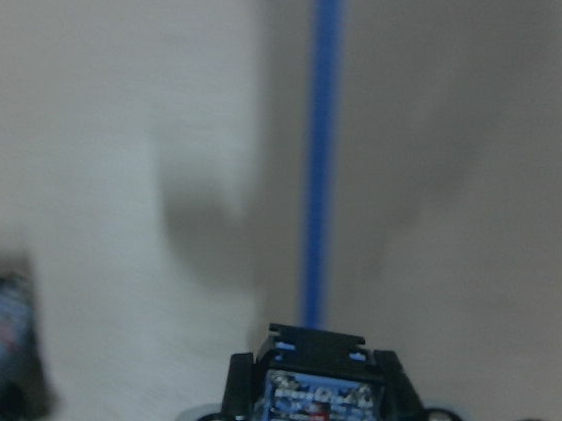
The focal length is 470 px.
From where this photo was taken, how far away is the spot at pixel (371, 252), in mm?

200 millimetres

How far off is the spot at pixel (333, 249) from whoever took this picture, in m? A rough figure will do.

0.20 metres

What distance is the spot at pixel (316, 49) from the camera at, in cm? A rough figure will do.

18 centimetres

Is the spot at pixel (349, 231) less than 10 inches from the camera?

yes

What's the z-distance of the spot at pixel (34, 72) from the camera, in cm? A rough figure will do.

18 centimetres

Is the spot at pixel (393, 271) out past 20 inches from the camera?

no

